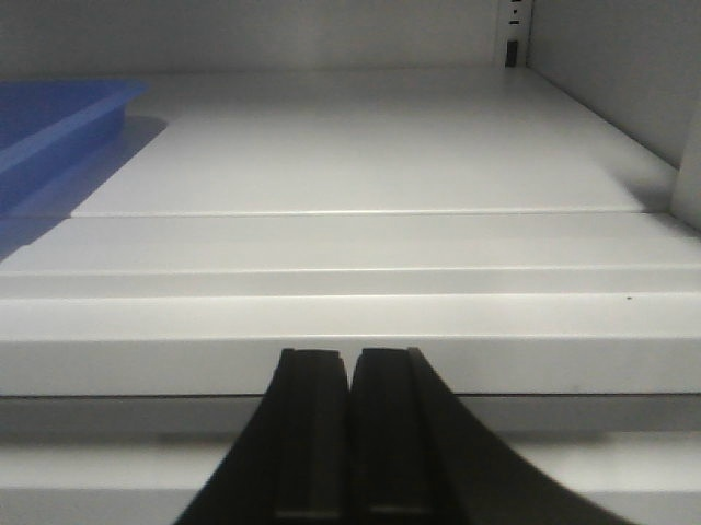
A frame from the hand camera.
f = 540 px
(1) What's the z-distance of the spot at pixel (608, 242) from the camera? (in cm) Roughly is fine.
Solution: 22cm
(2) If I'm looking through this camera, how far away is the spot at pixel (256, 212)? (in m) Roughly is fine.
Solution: 0.24m
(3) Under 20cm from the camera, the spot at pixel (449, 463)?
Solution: Yes
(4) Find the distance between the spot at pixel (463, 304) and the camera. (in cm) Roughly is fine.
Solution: 20cm
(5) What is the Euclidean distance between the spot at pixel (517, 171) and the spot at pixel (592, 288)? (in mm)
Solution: 105mm
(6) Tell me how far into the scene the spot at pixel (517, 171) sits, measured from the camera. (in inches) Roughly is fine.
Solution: 11in
